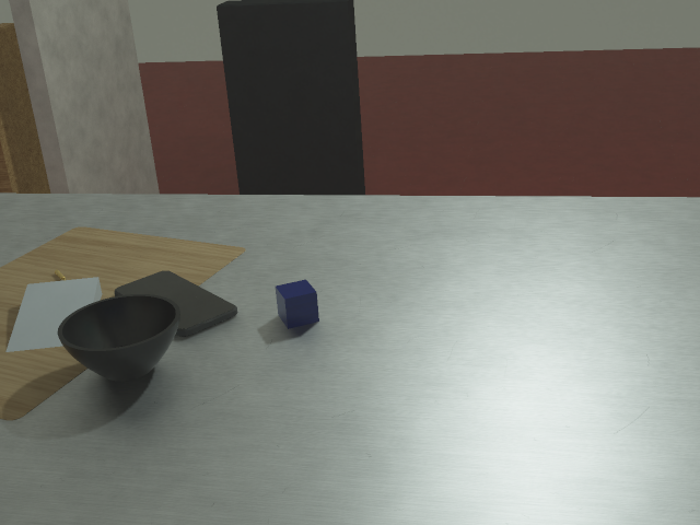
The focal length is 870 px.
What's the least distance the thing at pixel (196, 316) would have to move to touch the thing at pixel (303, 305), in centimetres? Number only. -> 4.2
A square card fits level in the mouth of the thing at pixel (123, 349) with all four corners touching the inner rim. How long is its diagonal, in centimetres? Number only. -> 9.9
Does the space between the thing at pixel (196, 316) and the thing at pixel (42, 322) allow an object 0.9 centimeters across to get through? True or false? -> true
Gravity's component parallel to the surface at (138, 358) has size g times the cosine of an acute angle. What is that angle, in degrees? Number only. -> 28
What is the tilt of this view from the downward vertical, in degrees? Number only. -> 66
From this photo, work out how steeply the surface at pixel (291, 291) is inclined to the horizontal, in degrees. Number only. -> 1
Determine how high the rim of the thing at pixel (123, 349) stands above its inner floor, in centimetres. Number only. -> 3.9
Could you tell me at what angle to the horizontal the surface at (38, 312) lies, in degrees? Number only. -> 11
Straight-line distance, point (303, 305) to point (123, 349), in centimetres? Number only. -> 18.4
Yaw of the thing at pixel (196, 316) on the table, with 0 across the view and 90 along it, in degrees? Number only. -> 48
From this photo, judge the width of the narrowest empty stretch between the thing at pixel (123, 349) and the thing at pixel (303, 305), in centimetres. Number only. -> 10.0
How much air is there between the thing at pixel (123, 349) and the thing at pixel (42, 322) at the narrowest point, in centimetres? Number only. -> 3.9
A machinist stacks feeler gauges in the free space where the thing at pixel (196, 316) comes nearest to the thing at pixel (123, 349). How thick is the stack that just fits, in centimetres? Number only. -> 2.7
